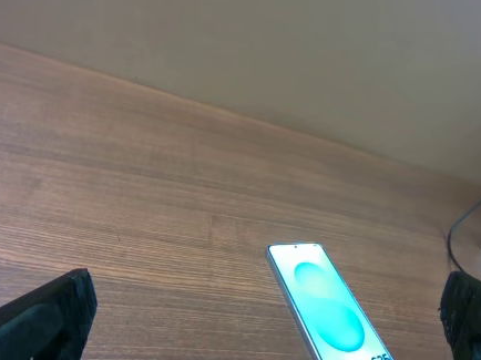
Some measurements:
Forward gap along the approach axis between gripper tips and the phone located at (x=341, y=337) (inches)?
approximately 5.4 in

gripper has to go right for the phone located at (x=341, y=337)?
yes

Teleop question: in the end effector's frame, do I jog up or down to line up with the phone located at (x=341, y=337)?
down

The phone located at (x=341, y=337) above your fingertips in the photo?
no

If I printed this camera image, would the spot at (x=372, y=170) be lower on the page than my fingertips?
no

